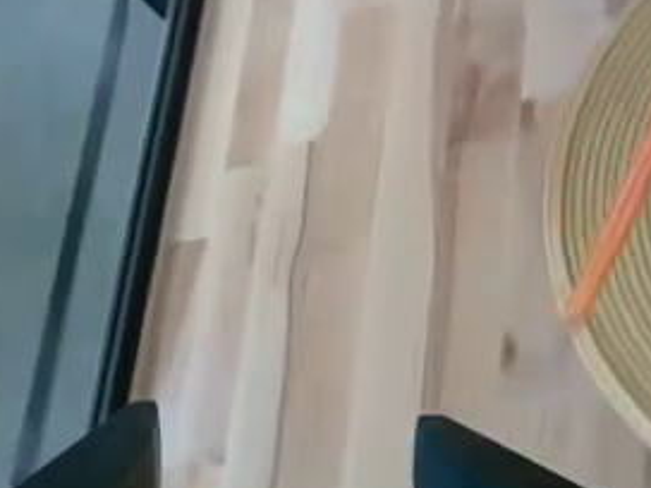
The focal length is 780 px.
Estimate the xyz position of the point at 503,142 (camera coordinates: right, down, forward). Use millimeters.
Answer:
(102, -58, 479)

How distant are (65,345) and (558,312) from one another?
1.658 meters

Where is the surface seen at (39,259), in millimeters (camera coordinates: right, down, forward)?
(-781, 40, 2038)

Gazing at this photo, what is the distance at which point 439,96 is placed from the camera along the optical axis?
51.5 cm

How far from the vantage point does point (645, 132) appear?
439 millimetres

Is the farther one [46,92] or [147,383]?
[46,92]

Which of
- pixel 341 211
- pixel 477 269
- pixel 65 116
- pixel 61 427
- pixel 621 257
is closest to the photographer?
pixel 621 257

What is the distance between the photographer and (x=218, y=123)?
0.607 meters

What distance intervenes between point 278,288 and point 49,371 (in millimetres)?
1534

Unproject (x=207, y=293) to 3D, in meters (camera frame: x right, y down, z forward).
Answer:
(-0.086, 0.035, 0.552)

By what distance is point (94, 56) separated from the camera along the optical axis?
7.306ft

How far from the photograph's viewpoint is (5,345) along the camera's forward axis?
1982mm

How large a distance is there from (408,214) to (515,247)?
2.85 inches

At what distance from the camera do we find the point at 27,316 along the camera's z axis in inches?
78.12

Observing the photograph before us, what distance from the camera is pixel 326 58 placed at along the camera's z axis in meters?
0.573

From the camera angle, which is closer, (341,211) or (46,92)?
(341,211)

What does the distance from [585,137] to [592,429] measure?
0.526 ft

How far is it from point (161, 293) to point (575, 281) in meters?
0.294

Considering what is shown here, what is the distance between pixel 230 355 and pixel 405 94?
0.681 feet

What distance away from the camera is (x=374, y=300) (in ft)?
1.586

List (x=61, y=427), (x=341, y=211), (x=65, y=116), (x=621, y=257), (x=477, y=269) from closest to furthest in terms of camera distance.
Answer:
1. (x=621, y=257)
2. (x=477, y=269)
3. (x=341, y=211)
4. (x=61, y=427)
5. (x=65, y=116)

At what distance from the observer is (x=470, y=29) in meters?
0.520

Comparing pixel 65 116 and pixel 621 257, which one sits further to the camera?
pixel 65 116
